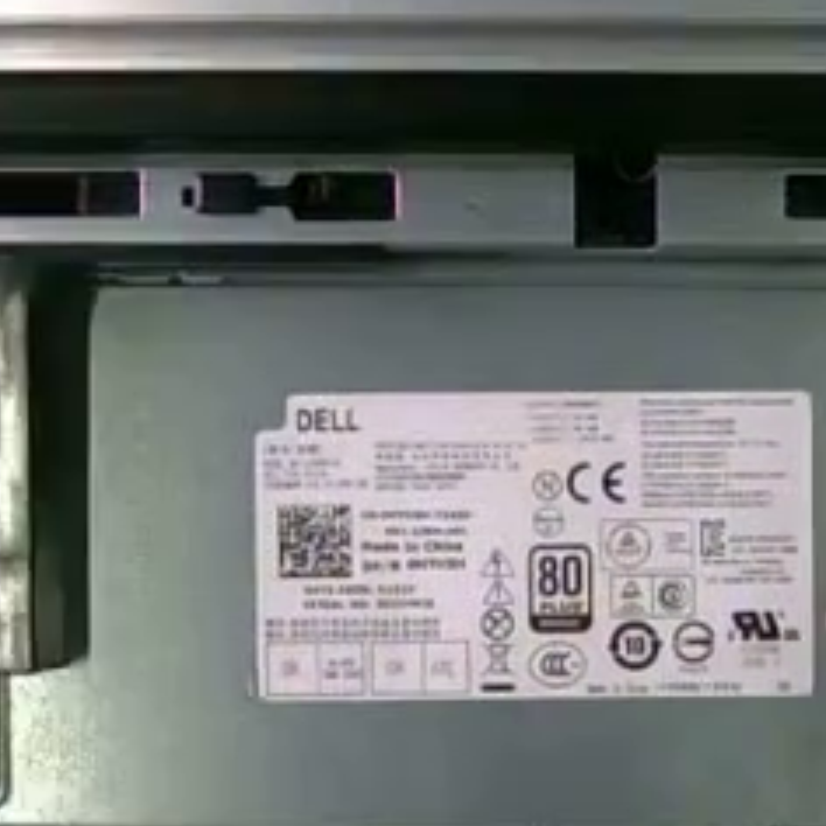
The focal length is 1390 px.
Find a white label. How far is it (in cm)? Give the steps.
Location: (460, 547)
Edges: (257, 546), (810, 546)
Span in pixels = 810 - 257 = 553 px
Actual span: about 7.7 cm
Distance from the camera = focal length * actual span / span in pixels = 1390 * 7.7 / 553 = 19.4 cm
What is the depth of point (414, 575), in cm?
19.3
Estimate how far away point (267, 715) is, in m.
0.19
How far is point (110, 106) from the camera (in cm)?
17.7
